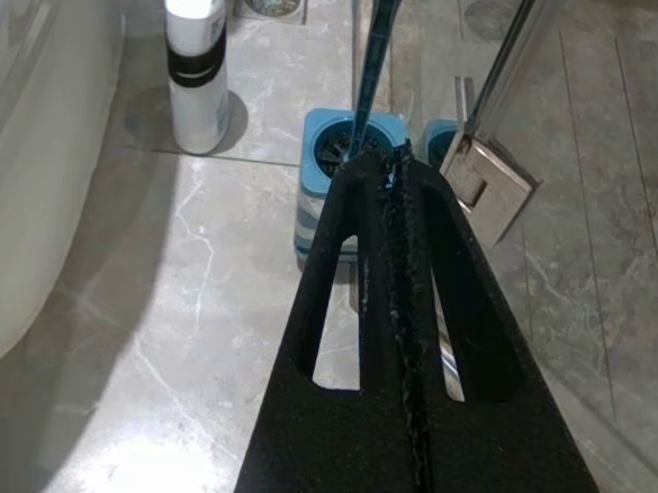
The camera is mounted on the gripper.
depth order the spot at pixel column 19, row 110 vs the spot at pixel column 269, row 306 - farther: the spot at pixel column 269, row 306
the spot at pixel column 140, row 193 rearward offset from the spot at pixel column 514, row 35: 38.7 centimetres
viewer distance to the spot at pixel column 75, row 202: 80.3 centimetres
